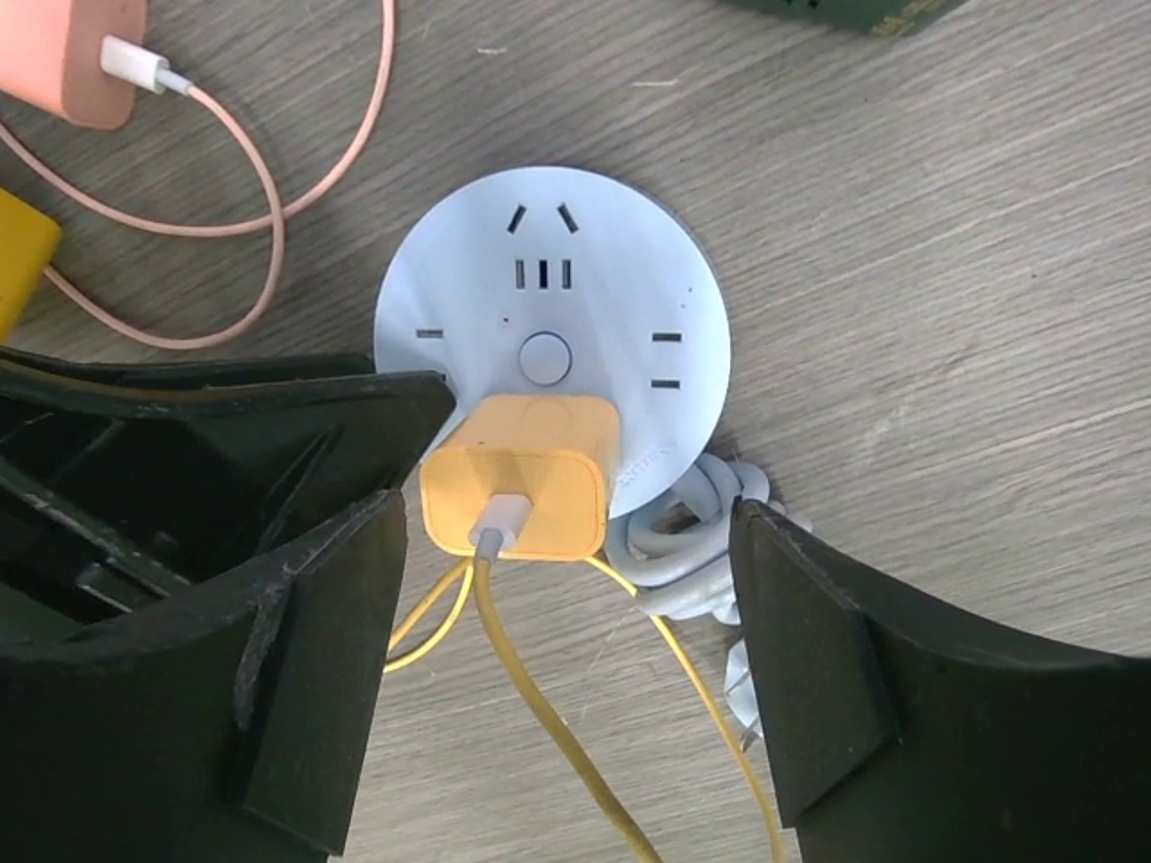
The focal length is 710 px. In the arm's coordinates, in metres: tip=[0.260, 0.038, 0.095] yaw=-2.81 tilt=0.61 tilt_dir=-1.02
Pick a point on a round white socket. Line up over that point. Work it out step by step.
Round white socket: at (545, 279)
Spot straight below the gripper: (569, 505)
Gap right in the picture ≈ -0.014 m
Gap up in the picture ≈ 0.046 m
Picture right, in the arm's axes = (cos(yaw), sin(yaw)) = (cos(-2.81), sin(-2.81)) = (-0.946, -0.326)
Picture up, in the arm's axes = (-sin(yaw), cos(yaw)) = (0.326, -0.946)
Move = gap right × picture right + gap up × picture up = -0.014 × (-0.946, -0.326) + 0.046 × (0.326, -0.946) = (0.028, -0.039) m
Target = tip + move = (0.260, 0.038) + (0.028, -0.039) = (0.288, -0.001) m
Distance to move = √(0.028² + (-0.039)²) = 0.048 m
Lined up before the move (within 0.02 m)? 0.048 ≥ 0.02, so no
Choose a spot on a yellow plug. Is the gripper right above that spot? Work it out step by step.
Yellow plug: at (542, 448)
Spot straight below the gripper: (569, 505)
Gap right in the picture ≈ -0.006 m
Gap up in the picture ≈ 0.013 m
Picture right, in the arm's axes = (cos(yaw), sin(yaw)) = (cos(-2.81), sin(-2.81)) = (-0.946, -0.326)
Picture up, in the arm's axes = (-sin(yaw), cos(yaw)) = (0.326, -0.946)
Move = gap right × picture right + gap up × picture up = -0.006 × (-0.946, -0.326) + 0.013 × (0.326, -0.946) = (0.010, -0.010) m
Target = tip + move = (0.260, 0.038) + (0.010, -0.010) = (0.270, 0.028) m
Distance to move = √(0.010² + (-0.010)²) = 0.014 m
Lined up (within 0.02 m)? 0.014 < 0.02, so yes
